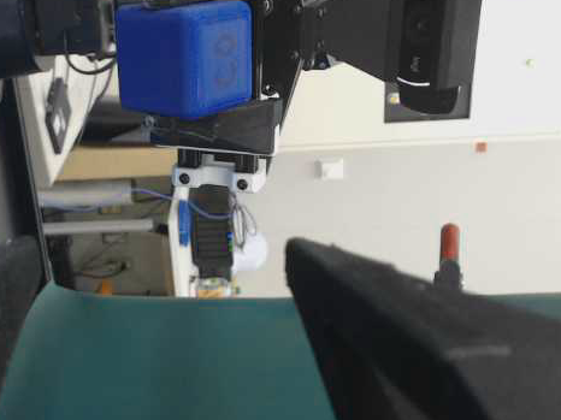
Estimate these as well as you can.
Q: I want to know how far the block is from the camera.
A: Estimated at 0.283 meters.
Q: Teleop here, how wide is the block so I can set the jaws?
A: My estimate is 0.052 meters.
